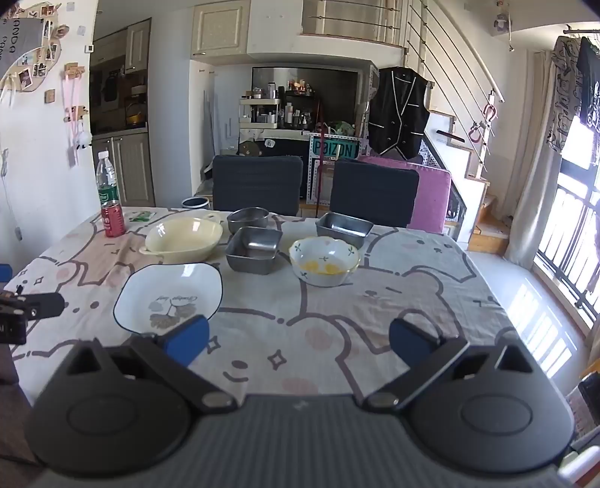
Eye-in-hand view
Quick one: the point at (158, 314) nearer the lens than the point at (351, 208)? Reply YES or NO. YES
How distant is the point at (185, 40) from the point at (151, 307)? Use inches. From the point at (151, 307) to the point at (185, 40) it is 91.8 in.
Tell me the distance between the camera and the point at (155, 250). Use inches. From where the picture was taken, the point at (155, 250) is about 22.8 in away.
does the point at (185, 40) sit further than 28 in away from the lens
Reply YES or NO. YES
